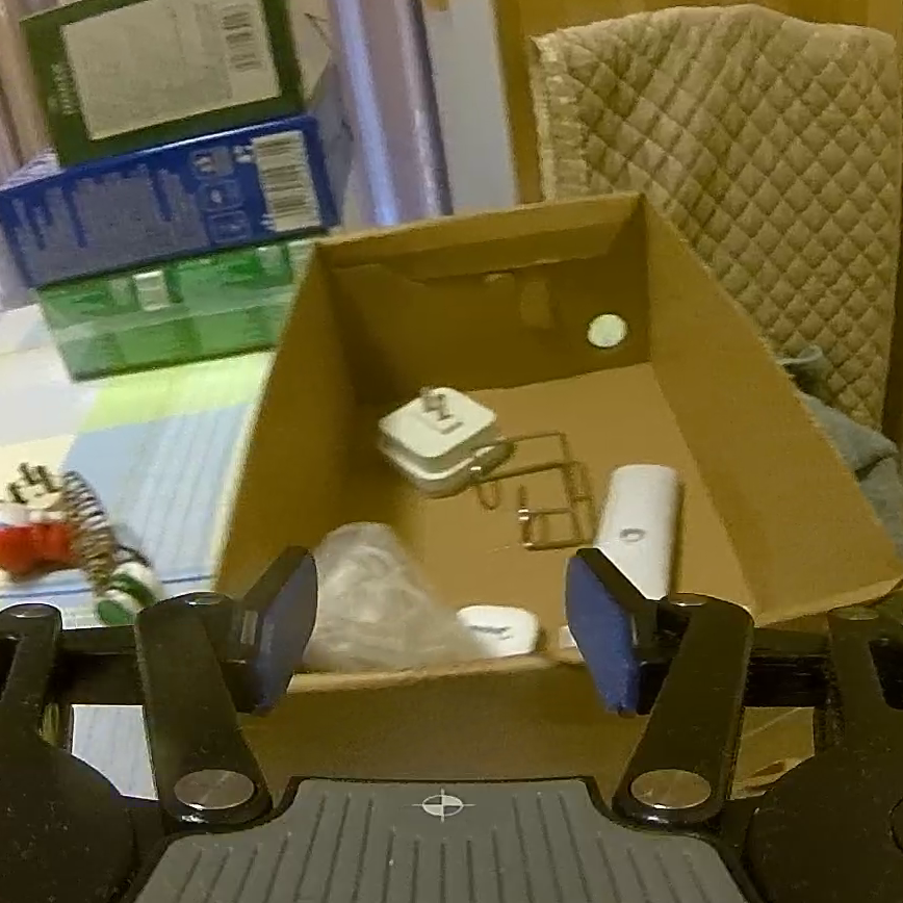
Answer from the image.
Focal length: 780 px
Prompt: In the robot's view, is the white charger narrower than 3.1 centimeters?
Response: no

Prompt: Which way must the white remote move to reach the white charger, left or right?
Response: left

